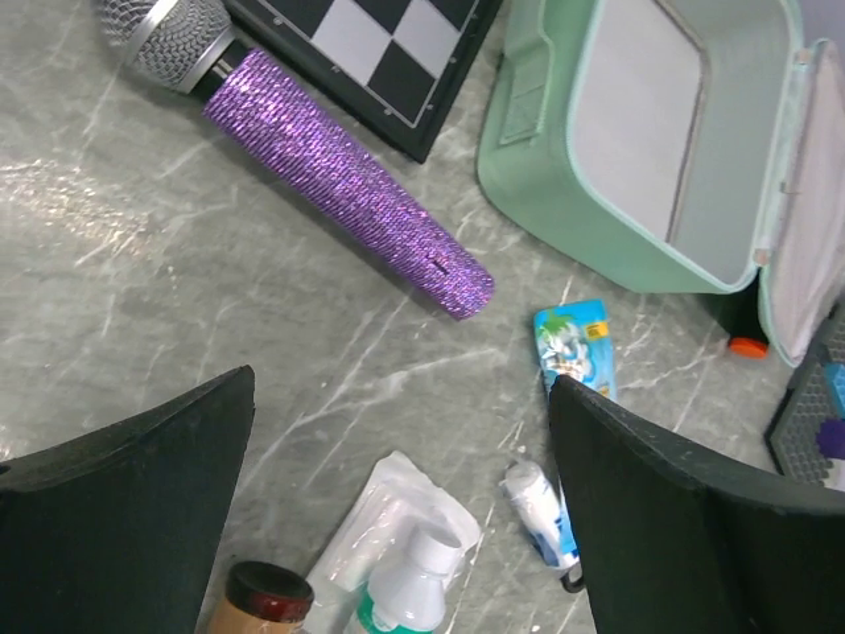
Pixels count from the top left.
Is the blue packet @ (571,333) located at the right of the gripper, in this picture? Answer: yes
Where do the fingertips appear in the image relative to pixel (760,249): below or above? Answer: below
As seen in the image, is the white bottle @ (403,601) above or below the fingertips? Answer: below
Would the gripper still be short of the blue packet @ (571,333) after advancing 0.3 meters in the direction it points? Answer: no
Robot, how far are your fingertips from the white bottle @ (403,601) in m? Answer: 0.179 meters
